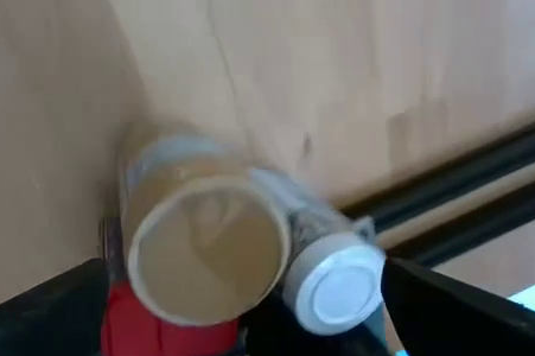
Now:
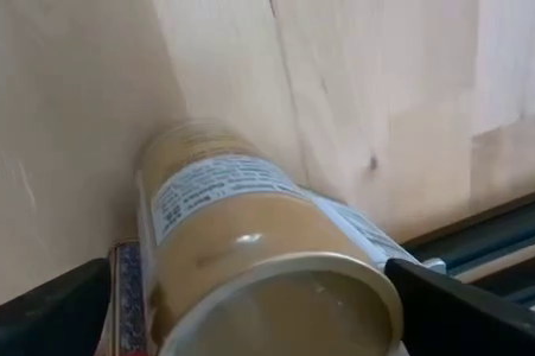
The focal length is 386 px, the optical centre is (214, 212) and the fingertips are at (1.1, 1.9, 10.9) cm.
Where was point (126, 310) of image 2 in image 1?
[113, 257]
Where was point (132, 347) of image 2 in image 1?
[118, 278]
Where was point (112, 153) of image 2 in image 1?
[95, 144]
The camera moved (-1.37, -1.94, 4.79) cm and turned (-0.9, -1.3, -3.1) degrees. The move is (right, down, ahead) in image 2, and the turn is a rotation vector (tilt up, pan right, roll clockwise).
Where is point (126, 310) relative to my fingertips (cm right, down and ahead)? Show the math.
Match in image 1: (113, 257)
Lens distortion: small
Without the rotation = (113, 257) rotated by (0.9, 1.3, 3.1) degrees = (120, 245)
Parallax in y = 245 - 310 = -65 px
Pixels from centre = 245 - 212 = 33 px
Depth = (focal length × move down - pixels from centre × move ahead) / parallax = (386 × (-1.94) - 33 × 4.79) / (-65) = (-748.84 - 158.07) / (-65) = -906.91 / (-65) = 14.0 cm
Right of the camera = (x - centre x) × depth / focal length = (126 - 214) × 14.0 / 386 = -3.2 cm
Down from the camera = (y - centre y) × depth / focal length = (310 - 212) × 14.0 / 386 = 3.6 cm
Offset = (right, down, depth) - fingertips = (-3.2, 3.6, 14.0) - (1.1, 1.9, 10.9) = (-4.3, 1.7, 3.1) cm
Between the fingers? no
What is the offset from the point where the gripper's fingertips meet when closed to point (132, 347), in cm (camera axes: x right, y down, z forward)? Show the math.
Match in image 1: (118, 278)
Lens distortion: small
Without the rotation = (118, 278) rotated by (0.9, 1.3, 3.1) degrees = (124, 266)
Parallax in y = 266 - 347 = -81 px
Pixels from centre = 266 - 212 = 54 px
Depth = (focal length × move down - pixels from centre × move ahead) / parallax = (386 × (-1.94) - 54 × 4.79) / (-81) = (-748.84 - 258.66) / (-81) = -1007.5 / (-81) = 12.4 cm
Right of the camera = (x - centre x) × depth / focal length = (132 - 214) × 12.4 / 386 = -2.6 cm
Down from the camera = (y - centre y) × depth / focal length = (347 - 212) × 12.4 / 386 = 4.3 cm
Offset = (right, down, depth) - fingertips = (-2.6, 4.3, 12.4) - (1.1, 1.9, 10.9) = (-3.7, 2.4, 1.5) cm
Between the fingers? no
